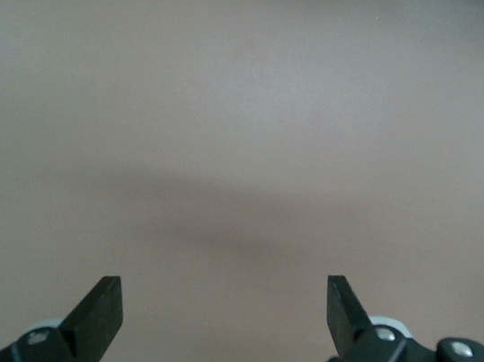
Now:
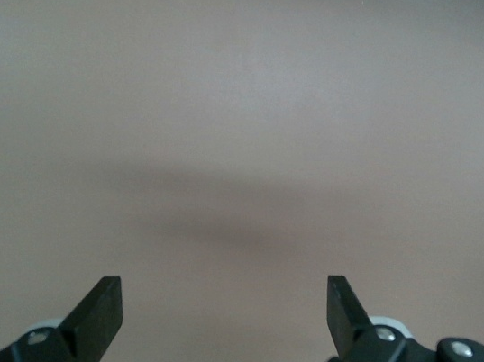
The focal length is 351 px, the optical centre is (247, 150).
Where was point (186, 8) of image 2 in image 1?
[206, 18]
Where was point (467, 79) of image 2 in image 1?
[476, 93]
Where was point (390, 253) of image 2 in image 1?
[398, 261]
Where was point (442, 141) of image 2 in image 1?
[451, 153]
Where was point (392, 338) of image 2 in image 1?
on the gripper
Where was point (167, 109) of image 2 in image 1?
[184, 114]
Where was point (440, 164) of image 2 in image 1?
[448, 175]
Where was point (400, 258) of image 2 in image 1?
[408, 267]
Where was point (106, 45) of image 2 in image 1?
[129, 51]
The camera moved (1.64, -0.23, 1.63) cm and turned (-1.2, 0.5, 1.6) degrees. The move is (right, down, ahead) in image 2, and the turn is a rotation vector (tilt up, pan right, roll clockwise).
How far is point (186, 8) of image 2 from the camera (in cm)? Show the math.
Same point in image 1: (206, 18)
Lens distortion: small
Without the rotation = (206, 18) rotated by (1.2, -0.5, -1.6) degrees = (199, 11)
Parallax in x = 199 - 186 = 13 px
Pixels from centre = 199 - 247 = -48 px
Depth = (focal length * move right - pixels from centre * move ahead) / parallax = (351 * 1.64 - (-48) * 1.63) / 13 = (575.64 - (-78.24)) / 13 = 653.88 / 13 = 50.3 cm
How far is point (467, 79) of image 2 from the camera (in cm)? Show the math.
Same point in image 1: (476, 93)
Lens distortion: small
Without the rotation = (476, 93) rotated by (1.2, -0.5, -1.6) degrees = (471, 79)
Parallax in x = 471 - 467 = 4 px, too small to triangulate
Depth ≈ 51.1 cm
